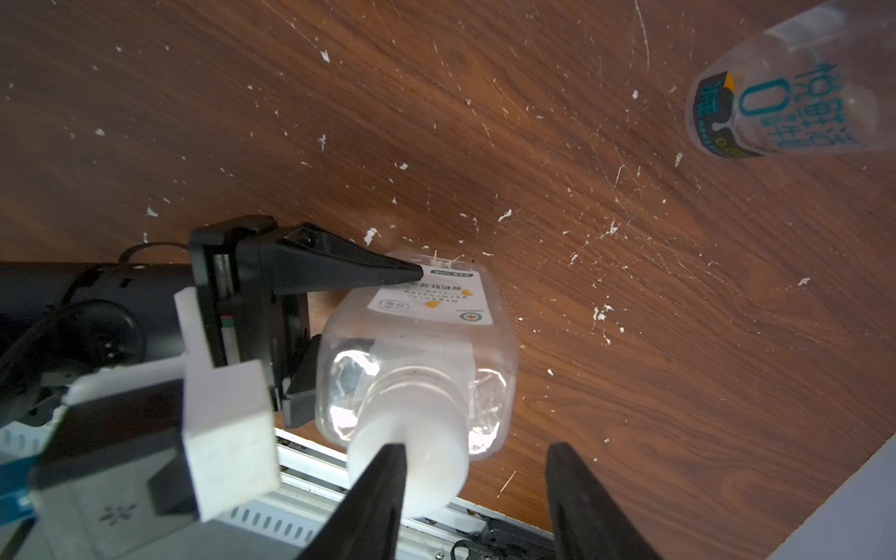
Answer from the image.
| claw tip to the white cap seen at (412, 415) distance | 2.1 cm |
